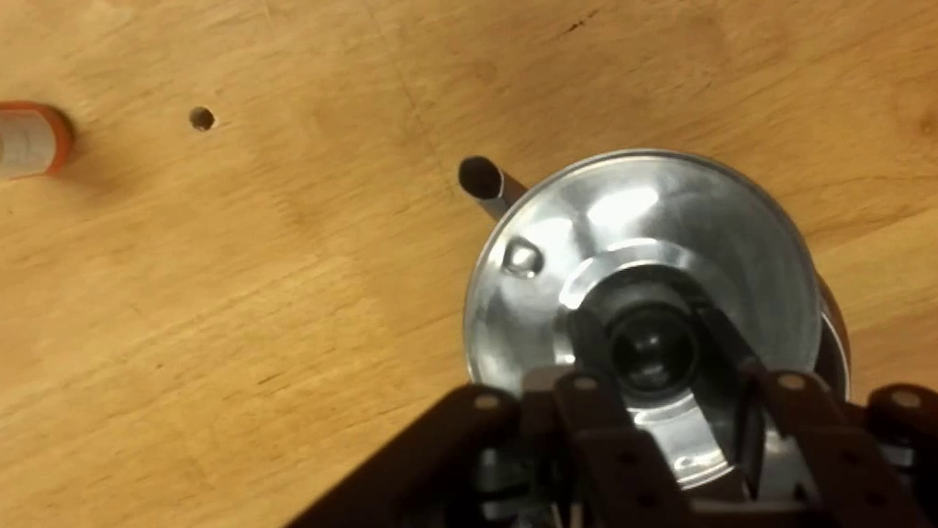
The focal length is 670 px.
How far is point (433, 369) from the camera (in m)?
0.291
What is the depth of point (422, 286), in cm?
28.2
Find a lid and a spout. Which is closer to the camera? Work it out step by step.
Lid: at (642, 208), depth: about 17.5 cm
Spout: at (486, 184), depth: about 20.2 cm
Compare the depths: 17.5 < 20.2
Answer: lid
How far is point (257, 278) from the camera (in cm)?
28.3
